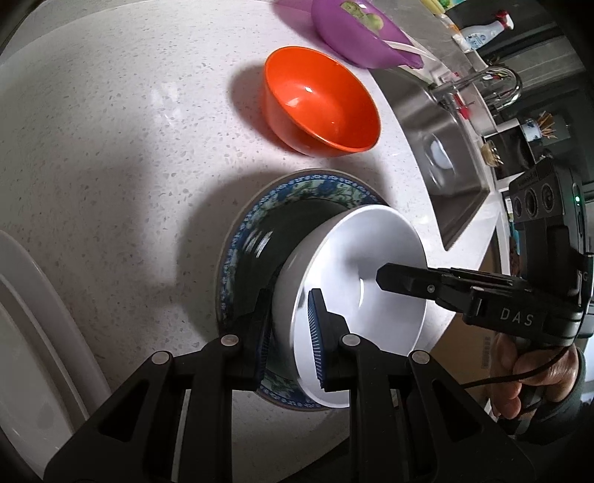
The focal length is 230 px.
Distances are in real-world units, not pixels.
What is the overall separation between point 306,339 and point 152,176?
0.160 metres

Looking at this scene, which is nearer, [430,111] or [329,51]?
[329,51]

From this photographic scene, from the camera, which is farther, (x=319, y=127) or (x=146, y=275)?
(x=319, y=127)

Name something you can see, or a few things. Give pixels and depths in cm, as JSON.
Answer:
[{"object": "worktop", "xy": [130, 149], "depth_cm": 13.1}, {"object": "patterned plate", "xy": [297, 193], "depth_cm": 15.3}]

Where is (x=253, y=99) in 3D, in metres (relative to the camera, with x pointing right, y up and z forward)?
(-0.042, 0.147, 0.191)

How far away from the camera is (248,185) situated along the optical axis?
0.179 meters

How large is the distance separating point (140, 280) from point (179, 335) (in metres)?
0.047

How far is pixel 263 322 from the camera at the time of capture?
0.316 ft

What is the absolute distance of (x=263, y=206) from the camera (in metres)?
0.133

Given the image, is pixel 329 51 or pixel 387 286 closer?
pixel 387 286

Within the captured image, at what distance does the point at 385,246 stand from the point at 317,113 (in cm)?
16.2

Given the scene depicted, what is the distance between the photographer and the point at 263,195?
4.99 inches

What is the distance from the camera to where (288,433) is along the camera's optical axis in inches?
6.38

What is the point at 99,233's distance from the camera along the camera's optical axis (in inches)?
4.57

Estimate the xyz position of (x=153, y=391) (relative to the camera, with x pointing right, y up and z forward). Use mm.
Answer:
(-43, -44, 48)

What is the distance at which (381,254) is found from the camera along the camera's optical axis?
0.176 m

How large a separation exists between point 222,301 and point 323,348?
5.9cm

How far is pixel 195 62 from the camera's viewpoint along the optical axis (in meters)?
0.162
